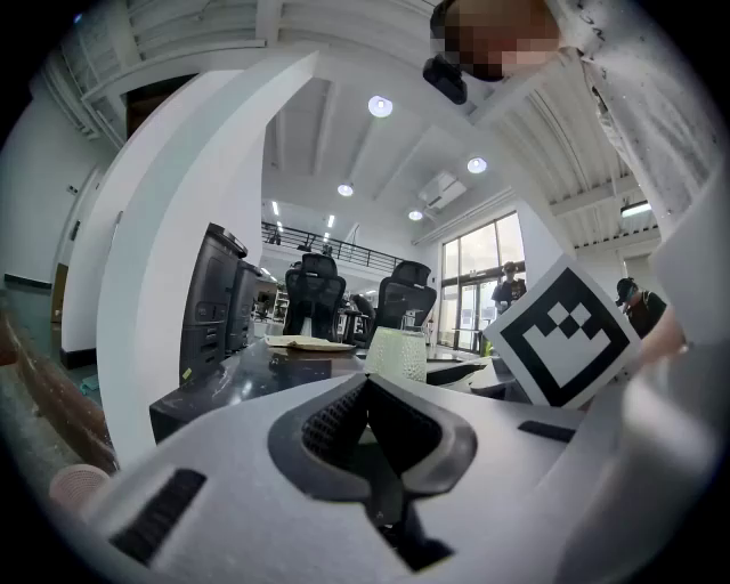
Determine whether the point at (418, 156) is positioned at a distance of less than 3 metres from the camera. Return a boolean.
False
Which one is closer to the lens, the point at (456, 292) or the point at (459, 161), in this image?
The point at (456, 292) and the point at (459, 161) differ in depth, and the closer of them is the point at (459, 161).
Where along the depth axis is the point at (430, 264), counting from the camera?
From the viewpoint of this photo, the point at (430, 264) is 7.44 metres away.
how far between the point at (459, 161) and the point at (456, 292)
The point at (459, 161) and the point at (456, 292) are 4.73 metres apart.
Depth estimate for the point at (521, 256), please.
The z-distance from the camera to the point at (521, 256) is 4.27 metres.
